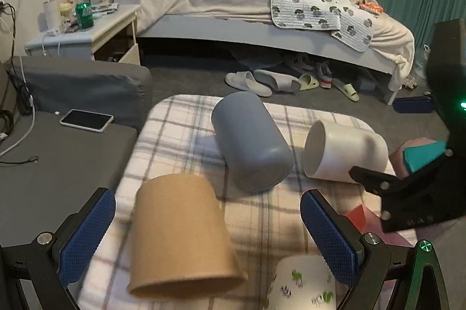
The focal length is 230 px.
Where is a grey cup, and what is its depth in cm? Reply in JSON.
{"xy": [252, 141], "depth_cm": 22.4}
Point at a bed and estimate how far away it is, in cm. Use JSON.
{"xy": [252, 3], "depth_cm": 107.7}
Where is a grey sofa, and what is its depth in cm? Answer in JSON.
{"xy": [31, 169], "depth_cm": 46.0}
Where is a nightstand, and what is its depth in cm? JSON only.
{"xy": [86, 36], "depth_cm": 70.4}
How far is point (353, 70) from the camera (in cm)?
149.3
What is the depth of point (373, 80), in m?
1.420
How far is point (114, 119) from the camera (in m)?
0.631
